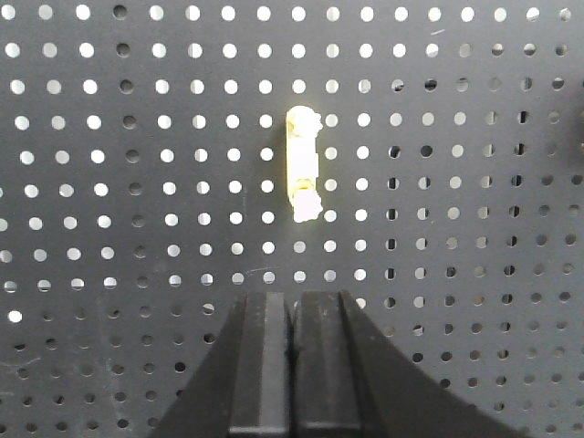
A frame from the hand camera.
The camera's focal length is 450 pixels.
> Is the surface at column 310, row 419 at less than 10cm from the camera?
Yep
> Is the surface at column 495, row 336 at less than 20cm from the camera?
Nope
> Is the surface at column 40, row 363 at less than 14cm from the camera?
Nope
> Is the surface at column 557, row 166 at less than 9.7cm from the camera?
Nope
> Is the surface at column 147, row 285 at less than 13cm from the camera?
Nope
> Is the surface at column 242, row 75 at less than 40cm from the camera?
Yep
